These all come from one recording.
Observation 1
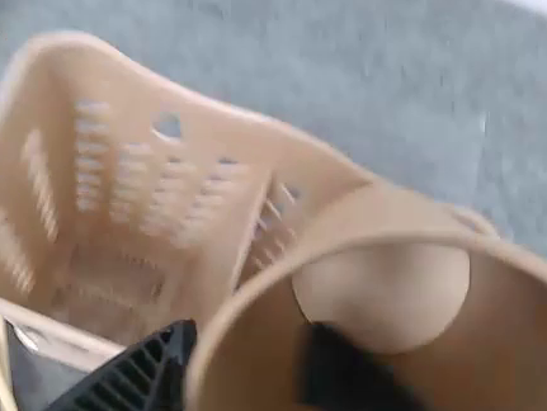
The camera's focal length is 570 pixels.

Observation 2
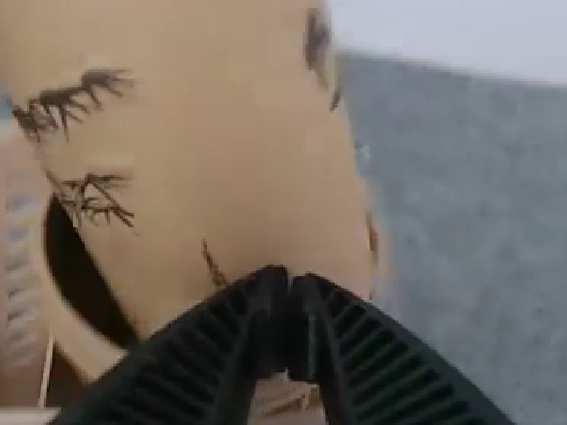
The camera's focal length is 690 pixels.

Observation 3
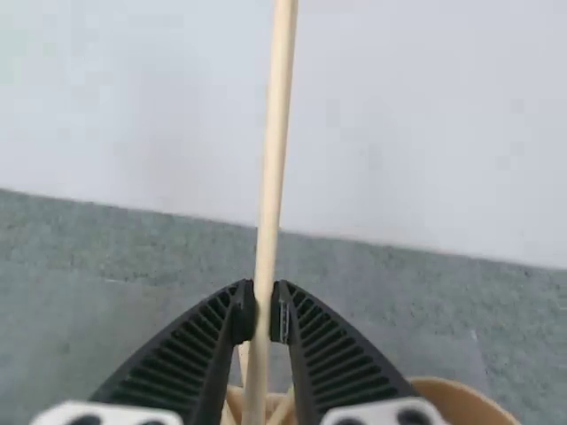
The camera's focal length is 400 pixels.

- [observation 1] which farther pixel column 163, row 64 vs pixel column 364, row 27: Pixel column 364, row 27.
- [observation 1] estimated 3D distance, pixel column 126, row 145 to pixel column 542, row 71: 326 millimeters.
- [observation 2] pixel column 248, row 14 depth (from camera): 125 millimeters.
